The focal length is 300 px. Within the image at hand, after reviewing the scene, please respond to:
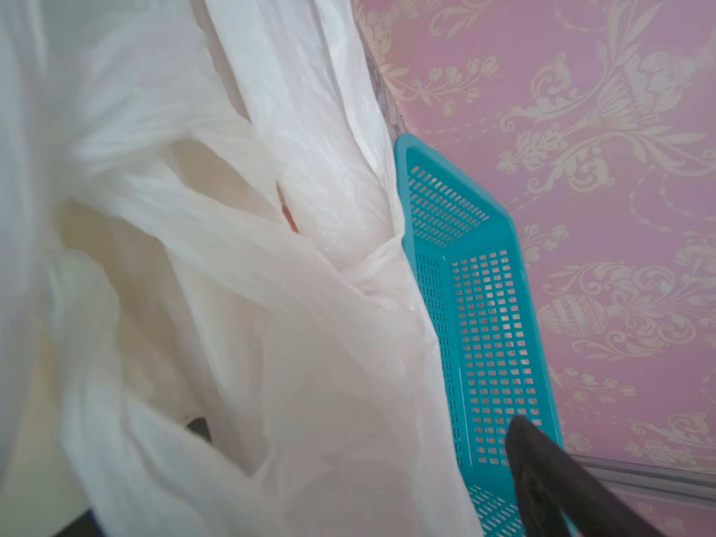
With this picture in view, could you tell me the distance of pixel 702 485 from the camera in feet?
1.668

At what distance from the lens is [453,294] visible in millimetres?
449

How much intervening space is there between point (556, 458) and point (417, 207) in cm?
31.1

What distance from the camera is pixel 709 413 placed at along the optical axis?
1.554 ft

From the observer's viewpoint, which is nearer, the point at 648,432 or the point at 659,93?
the point at 659,93

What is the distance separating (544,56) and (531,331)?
1.127ft

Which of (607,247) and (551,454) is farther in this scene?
(607,247)

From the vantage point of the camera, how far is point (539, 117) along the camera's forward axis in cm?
43.2

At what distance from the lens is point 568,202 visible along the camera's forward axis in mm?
458

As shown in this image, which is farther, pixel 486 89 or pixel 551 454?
pixel 486 89

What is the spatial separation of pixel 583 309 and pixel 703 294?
138 millimetres

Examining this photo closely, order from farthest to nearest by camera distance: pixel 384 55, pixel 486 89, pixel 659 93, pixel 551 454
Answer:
1. pixel 384 55
2. pixel 486 89
3. pixel 659 93
4. pixel 551 454

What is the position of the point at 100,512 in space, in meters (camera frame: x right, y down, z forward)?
(-0.053, 0.047, 0.062)

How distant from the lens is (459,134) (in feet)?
1.644

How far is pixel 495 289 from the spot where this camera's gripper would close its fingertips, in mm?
376

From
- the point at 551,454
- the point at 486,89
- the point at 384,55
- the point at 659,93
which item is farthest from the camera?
the point at 384,55

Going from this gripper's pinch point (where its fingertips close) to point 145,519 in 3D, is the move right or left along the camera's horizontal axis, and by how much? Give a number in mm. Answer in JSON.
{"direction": "left", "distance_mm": 47}

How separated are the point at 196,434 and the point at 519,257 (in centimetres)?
42.2

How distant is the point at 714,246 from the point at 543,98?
0.925 ft

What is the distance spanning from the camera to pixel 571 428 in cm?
62.1

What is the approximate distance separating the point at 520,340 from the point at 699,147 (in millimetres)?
302

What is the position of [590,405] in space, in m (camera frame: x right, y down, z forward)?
(0.439, 0.243, 0.579)

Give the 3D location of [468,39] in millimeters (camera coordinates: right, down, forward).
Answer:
(163, -317, 438)

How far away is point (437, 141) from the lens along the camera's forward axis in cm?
52.5

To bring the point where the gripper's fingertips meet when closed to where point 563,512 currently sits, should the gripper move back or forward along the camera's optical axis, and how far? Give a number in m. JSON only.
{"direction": "back", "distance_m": 0.024}

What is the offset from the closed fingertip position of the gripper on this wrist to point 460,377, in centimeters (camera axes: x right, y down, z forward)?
(14.0, 9.0, 31.9)

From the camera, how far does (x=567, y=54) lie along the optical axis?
388 millimetres
